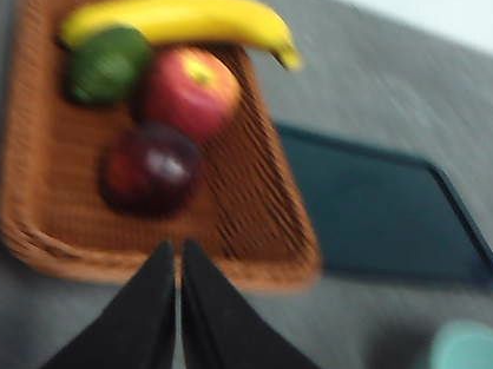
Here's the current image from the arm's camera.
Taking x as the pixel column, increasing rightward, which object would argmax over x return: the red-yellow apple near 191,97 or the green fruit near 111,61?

the red-yellow apple

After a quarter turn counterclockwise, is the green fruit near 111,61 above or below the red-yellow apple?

below

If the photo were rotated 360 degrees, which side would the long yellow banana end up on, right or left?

left

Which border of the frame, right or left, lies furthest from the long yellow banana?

right

